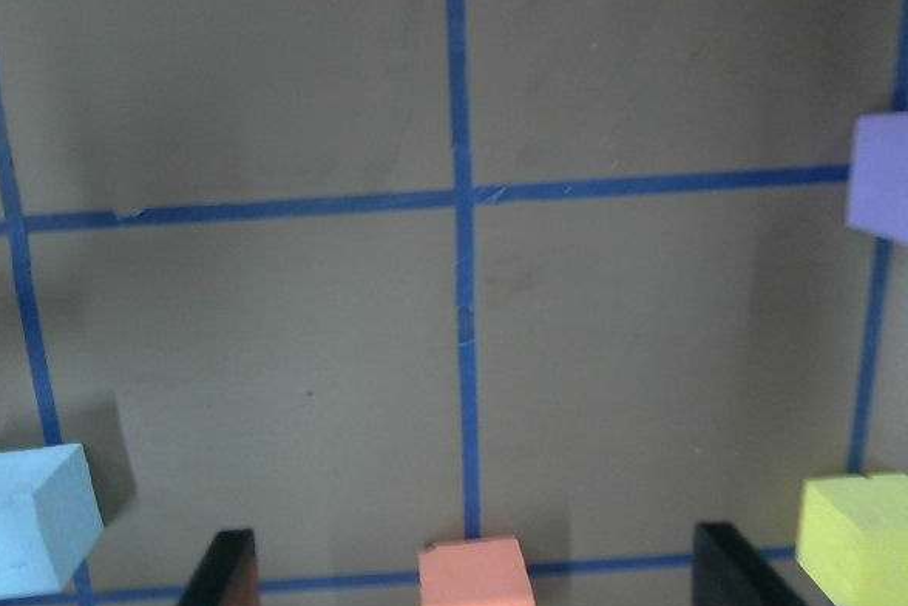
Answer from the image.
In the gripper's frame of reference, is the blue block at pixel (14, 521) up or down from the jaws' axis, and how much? 87mm down
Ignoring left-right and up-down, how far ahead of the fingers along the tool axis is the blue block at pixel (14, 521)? 195mm
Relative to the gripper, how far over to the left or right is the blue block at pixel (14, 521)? 217mm to the left
